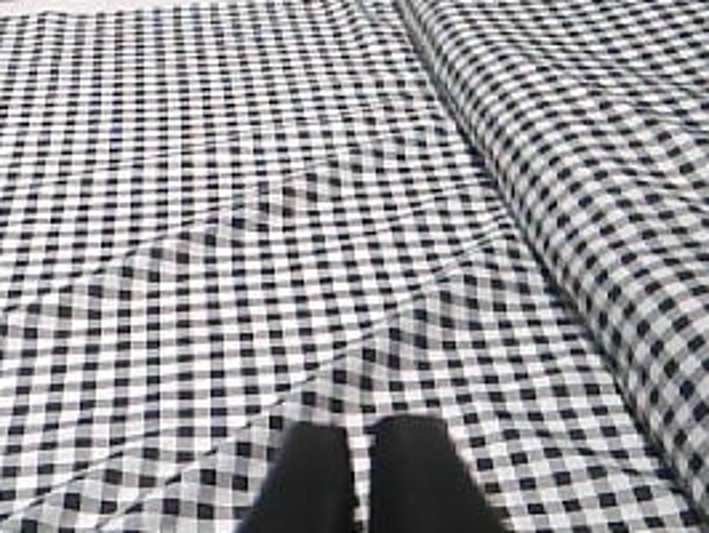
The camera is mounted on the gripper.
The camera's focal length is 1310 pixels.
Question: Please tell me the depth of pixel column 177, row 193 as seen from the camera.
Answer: 1.085m.

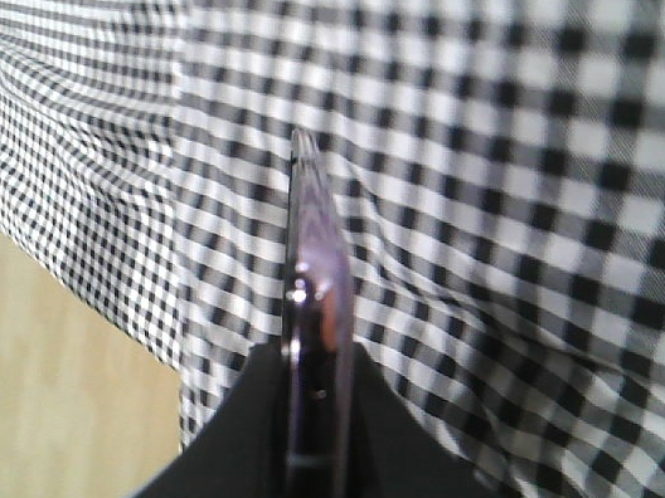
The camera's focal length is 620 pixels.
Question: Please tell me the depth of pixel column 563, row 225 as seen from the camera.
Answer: 0.235m.

